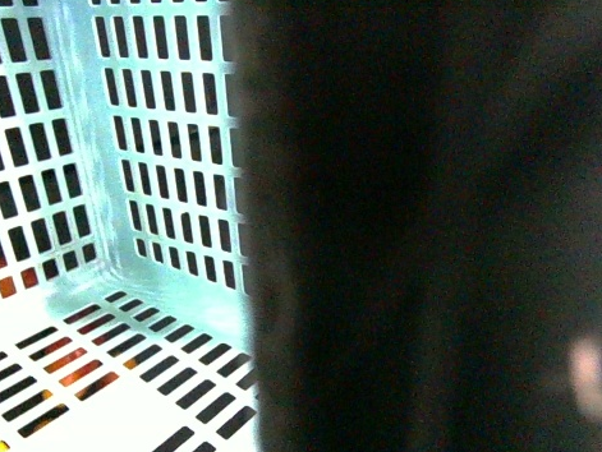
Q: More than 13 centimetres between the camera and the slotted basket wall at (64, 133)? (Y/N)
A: Y
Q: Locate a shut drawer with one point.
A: not in this picture
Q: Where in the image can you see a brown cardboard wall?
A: brown cardboard wall not visible
